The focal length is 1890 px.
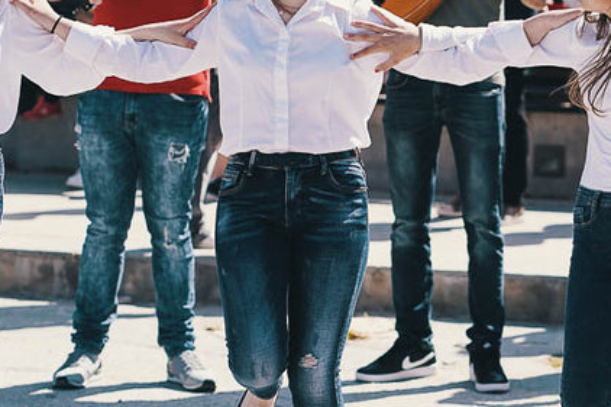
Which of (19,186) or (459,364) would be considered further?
(19,186)

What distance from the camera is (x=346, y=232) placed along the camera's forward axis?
202 inches

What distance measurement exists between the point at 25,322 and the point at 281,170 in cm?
375

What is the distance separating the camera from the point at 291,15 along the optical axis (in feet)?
16.9

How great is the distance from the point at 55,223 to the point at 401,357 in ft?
10.1

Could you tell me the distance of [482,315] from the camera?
24.0 feet

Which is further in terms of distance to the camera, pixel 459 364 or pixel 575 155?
pixel 575 155

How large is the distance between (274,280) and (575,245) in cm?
82

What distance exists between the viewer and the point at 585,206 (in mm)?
4975

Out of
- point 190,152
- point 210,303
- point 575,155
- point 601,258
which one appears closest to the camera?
point 601,258

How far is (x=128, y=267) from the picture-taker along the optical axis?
30.0 ft

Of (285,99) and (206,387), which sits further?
(206,387)

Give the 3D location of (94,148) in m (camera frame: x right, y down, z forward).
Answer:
(-0.79, -0.21, 7.19)

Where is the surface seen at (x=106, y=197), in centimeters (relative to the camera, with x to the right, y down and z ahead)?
(-75, -2, 723)

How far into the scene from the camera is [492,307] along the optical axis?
7.31m

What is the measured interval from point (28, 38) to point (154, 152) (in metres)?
1.84

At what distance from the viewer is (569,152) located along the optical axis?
11.4 m

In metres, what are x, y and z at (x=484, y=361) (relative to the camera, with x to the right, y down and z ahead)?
(0.70, 0.61, 7.34)

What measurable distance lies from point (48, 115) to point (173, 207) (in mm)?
4705

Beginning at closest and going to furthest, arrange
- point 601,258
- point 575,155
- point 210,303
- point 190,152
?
point 601,258
point 190,152
point 210,303
point 575,155

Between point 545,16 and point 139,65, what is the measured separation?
1125mm

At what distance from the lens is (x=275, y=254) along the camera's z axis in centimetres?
513

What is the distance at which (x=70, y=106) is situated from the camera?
12.0 metres
